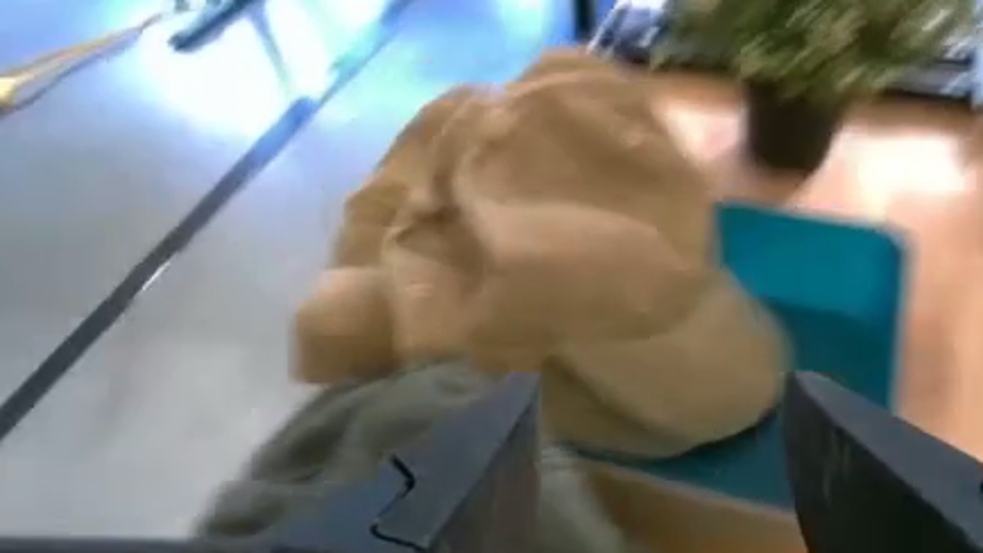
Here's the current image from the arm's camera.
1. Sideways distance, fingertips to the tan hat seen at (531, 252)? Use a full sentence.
I need to move sideways to line up with the tan hat seen at (531, 252), and the move is 32 mm to the left.
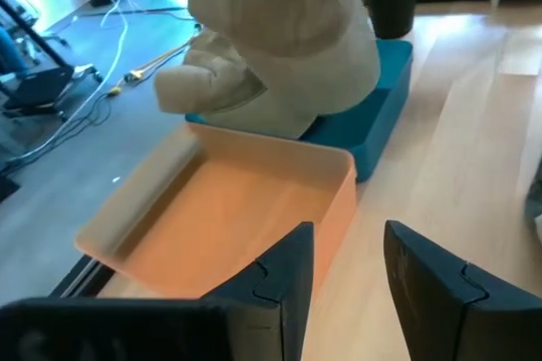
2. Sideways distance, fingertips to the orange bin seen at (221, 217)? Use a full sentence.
I need to move sideways to line up with the orange bin seen at (221, 217), and the move is 121 mm to the left.
